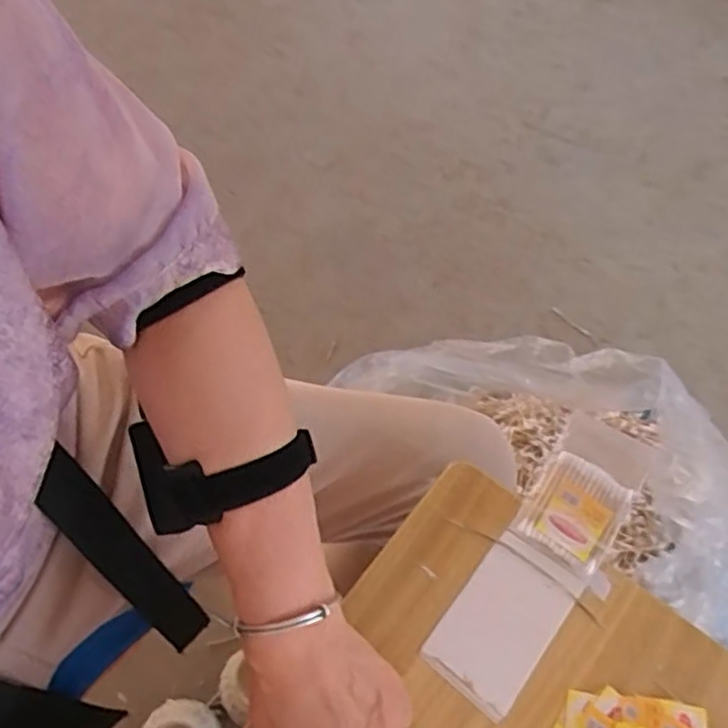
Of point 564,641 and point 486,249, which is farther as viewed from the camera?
point 486,249

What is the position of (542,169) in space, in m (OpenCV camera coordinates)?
(0.374, -0.408, 1.451)

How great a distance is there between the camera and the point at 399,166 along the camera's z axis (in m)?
1.384

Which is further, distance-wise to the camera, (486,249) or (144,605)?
(486,249)

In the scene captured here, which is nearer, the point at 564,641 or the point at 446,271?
the point at 564,641

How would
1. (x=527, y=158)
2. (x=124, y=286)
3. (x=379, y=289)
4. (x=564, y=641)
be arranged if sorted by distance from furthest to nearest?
(x=527, y=158), (x=379, y=289), (x=564, y=641), (x=124, y=286)

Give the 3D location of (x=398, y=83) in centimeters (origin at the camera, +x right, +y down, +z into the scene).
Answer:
(7.5, -60.6, 149.4)

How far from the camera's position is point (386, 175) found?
1374mm

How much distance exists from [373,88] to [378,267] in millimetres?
501

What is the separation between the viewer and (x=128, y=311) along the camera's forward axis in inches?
12.41

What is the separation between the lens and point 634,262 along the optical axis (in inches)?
50.85

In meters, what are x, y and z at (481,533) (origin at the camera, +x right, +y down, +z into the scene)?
(0.080, 0.115, 0.470)

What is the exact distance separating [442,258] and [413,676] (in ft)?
3.074

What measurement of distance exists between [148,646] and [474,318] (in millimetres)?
708

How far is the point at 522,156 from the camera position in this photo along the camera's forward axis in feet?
4.787

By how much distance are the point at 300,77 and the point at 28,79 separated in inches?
55.09

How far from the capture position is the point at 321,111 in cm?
151.7

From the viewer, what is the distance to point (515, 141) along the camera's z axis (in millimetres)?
1482

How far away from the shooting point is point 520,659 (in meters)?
0.435

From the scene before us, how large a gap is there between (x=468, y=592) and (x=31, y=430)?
290mm

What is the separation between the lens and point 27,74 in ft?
0.806

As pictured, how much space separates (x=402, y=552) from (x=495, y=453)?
0.125m

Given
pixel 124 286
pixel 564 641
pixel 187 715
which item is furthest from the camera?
pixel 187 715
